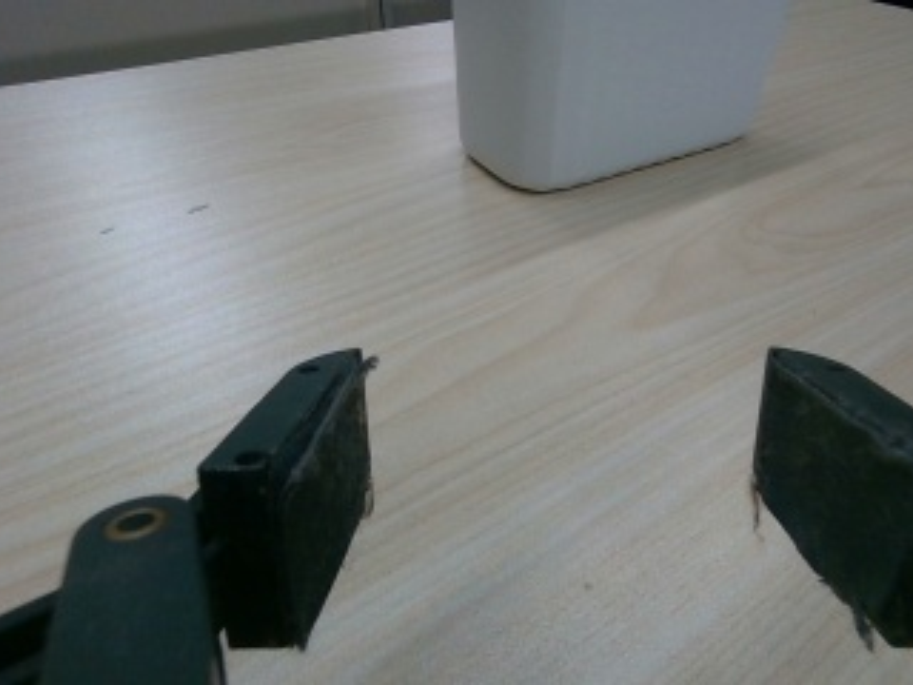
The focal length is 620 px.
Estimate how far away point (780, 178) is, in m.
0.283
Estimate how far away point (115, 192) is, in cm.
25.1
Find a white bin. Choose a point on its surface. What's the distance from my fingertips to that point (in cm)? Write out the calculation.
Where the fingertips would meet: at (566, 384), depth ≈ 11.4 cm
White bin: at (611, 84), depth ≈ 23.9 cm
Ahead = object depth - fingertip depth = 23.9 - 11.4 = 12.5 cm
Right of the fingertips ≈ 2.8 cm
Down from the fingertips ≈ -10.8 cm
Total distance = √(ahead² + right² + down²) = √(12.5² + 2.8² + (-10.8)²) = 16.8 cm
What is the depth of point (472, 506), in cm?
14.4
